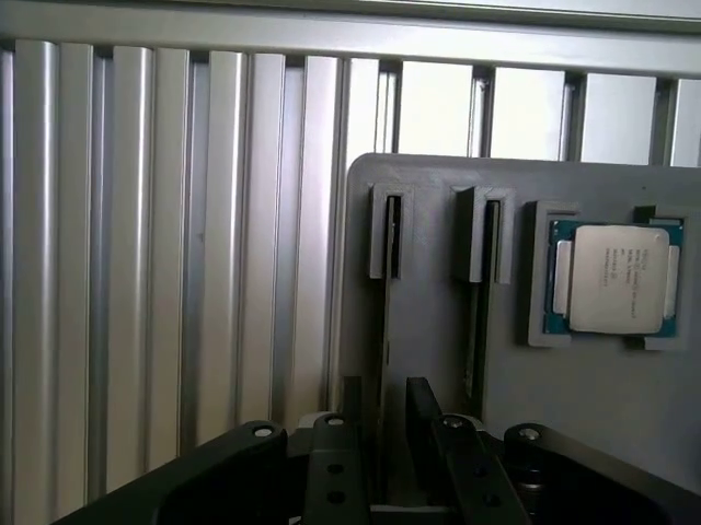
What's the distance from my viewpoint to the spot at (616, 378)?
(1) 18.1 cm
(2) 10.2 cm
1

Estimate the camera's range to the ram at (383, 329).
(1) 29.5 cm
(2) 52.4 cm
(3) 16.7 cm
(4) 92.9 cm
3

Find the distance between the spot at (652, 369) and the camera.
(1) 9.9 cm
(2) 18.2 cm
2

